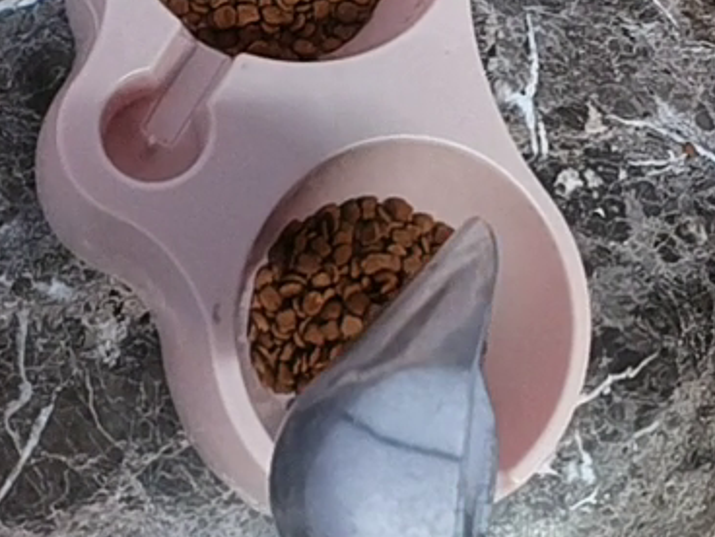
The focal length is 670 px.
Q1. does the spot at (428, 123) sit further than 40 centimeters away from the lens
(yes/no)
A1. no

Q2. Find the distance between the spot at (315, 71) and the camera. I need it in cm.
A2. ~21 centimeters

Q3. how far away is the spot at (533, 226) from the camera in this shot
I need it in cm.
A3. ~23 centimeters

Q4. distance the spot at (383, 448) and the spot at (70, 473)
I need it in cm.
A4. ~18 centimeters

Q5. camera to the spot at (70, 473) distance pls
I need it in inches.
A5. ~9 inches

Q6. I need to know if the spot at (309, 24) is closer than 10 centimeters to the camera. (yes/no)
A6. no

